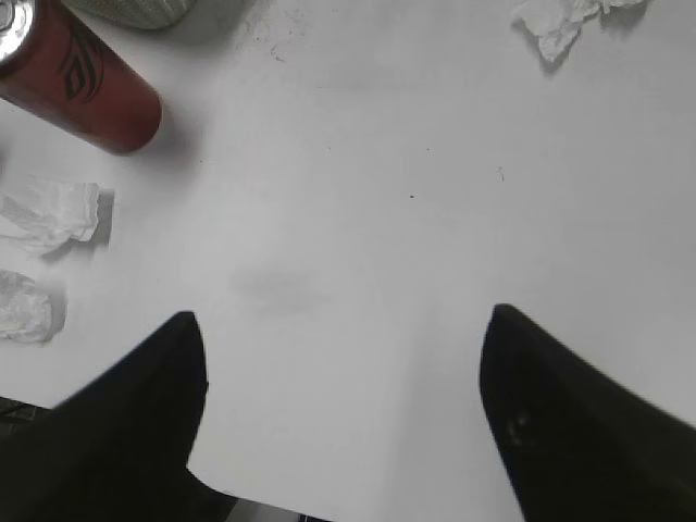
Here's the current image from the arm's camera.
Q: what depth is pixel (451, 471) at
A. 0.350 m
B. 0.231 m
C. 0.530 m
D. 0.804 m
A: A.
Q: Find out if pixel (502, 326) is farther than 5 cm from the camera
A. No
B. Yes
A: B.
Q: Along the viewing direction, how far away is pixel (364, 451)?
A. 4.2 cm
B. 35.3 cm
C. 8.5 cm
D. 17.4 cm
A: B.
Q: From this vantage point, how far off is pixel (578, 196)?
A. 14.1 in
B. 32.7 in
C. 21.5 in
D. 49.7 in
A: A.
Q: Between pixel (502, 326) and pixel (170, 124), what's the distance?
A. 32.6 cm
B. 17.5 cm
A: A.
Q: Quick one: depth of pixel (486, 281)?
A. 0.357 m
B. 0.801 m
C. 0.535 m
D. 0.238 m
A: A.
